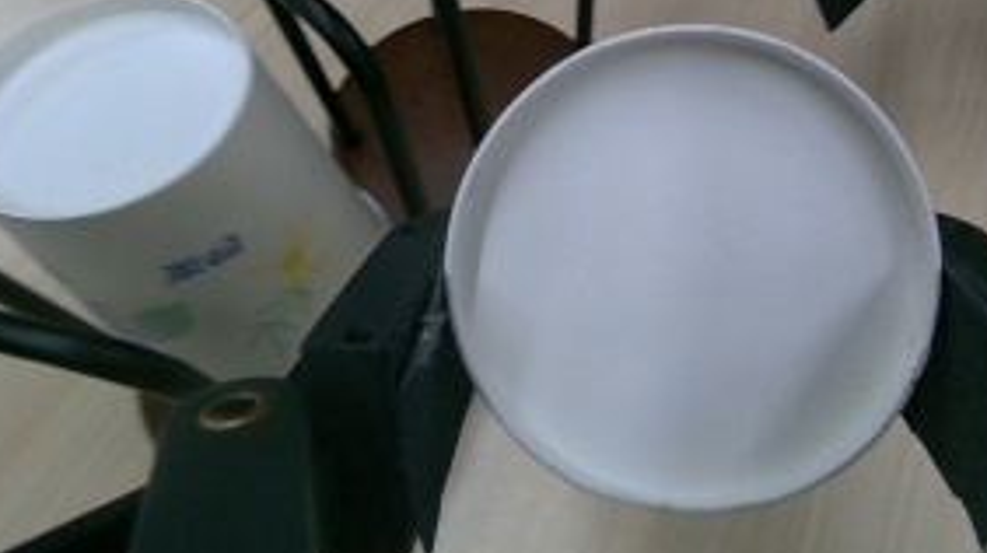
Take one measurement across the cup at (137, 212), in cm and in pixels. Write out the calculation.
Real size ≈ 5.3 cm
Opposite edges: (66, 286), (269, 78)
Size in the image = √((269 − 66)² + (286 − 78)²) = 291 px
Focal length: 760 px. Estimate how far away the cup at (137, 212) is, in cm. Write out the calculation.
Depth = focal length × real size ÷ size in the image = 760 × 5.3 ÷ 291 = 13.8 cm
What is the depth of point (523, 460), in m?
0.236
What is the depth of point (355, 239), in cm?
18.4
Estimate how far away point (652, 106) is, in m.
0.085
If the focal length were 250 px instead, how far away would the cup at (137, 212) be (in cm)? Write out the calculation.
Depth = focal length × real size ÷ size in the image = 250 × 5.3 ÷ 291 = 4.6 cm
